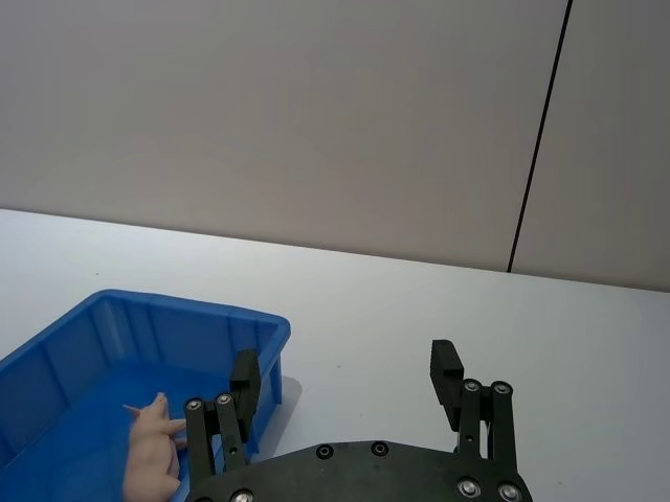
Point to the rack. This photo doesn't show any rack.
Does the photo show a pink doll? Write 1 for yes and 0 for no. 1
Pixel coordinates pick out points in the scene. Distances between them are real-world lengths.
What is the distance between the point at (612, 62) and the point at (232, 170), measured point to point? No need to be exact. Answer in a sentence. The segment joining the point at (612, 62) and the point at (232, 170) has a length of 446 millimetres.
